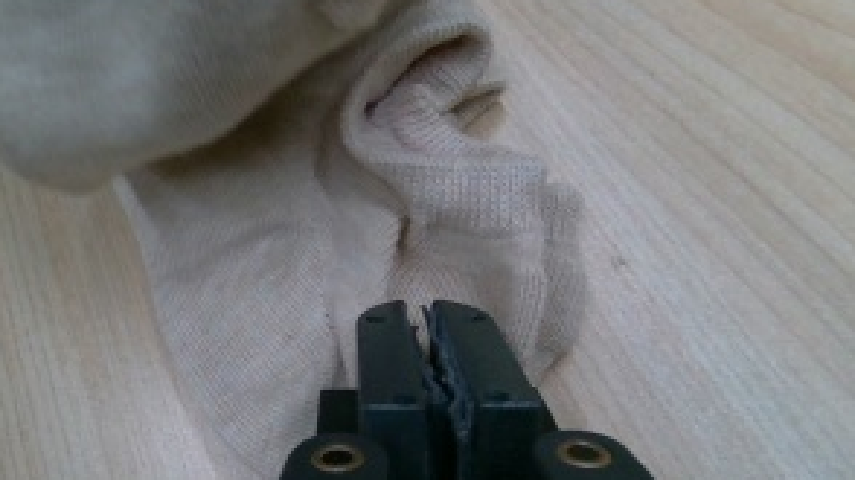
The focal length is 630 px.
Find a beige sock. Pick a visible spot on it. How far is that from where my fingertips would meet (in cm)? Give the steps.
Where the fingertips would meet: pixel (415, 347), depth ≈ 11.2 cm
Beige sock: pixel (321, 202), depth ≈ 11.9 cm
Forward = object depth - fingertip depth = 11.9 - 11.2 = 0.7 cm
Right of the fingertips ≈ -1.7 cm
Down from the fingertips ≈ -2.7 cm
Straight-line distance = √(forward² + right² + down²) = √(0.7² + (-1.7)² + (-2.7)²) = 3.3 cm
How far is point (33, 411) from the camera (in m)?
0.127
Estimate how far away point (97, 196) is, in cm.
14.7
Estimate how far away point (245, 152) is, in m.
0.127
